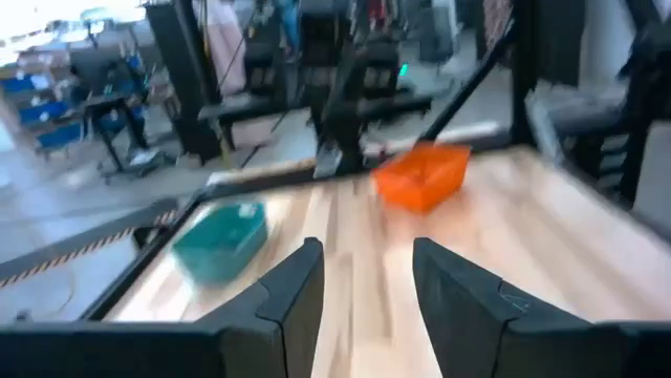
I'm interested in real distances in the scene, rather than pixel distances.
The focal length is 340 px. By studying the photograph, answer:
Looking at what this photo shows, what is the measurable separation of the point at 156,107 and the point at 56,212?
70.68 inches

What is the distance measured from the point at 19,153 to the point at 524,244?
682.9 cm

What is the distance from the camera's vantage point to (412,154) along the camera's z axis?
66.3cm

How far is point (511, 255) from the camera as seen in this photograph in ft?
1.386

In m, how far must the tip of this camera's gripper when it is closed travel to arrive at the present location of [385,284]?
0.333

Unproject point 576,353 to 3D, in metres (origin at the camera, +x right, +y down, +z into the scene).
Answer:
(0.030, 0.020, 0.042)

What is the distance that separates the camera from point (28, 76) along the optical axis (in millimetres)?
4741

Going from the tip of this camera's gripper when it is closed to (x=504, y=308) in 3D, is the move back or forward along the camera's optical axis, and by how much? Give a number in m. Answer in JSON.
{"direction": "back", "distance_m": 0.047}

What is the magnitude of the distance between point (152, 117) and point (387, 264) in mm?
5437

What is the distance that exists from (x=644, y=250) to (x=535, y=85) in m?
0.383

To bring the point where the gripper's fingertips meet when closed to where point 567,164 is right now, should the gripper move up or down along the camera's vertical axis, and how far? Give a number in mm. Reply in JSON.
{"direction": "up", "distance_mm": 68}

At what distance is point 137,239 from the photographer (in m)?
0.656

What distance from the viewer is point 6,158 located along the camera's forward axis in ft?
16.184

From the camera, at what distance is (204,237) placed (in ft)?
1.881

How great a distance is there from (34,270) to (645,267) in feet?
11.392

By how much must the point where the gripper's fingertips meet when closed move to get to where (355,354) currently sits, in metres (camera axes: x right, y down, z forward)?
(0.008, 0.145, 0.233)

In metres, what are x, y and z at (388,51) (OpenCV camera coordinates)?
(0.058, -0.162, 0.393)

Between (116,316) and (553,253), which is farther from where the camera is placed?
(116,316)

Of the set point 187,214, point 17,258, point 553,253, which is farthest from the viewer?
point 17,258

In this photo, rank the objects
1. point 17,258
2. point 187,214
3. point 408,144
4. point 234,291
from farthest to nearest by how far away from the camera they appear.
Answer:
point 17,258 → point 408,144 → point 187,214 → point 234,291

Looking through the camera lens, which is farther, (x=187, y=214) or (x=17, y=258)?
(x=17, y=258)

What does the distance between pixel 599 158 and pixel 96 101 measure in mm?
4778

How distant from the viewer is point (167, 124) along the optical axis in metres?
5.068

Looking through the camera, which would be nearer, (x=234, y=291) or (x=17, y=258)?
(x=234, y=291)

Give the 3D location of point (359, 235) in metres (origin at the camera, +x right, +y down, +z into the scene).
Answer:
(0.033, 0.069, 0.536)

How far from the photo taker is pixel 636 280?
0.349 m

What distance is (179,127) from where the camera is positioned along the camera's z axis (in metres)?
3.701
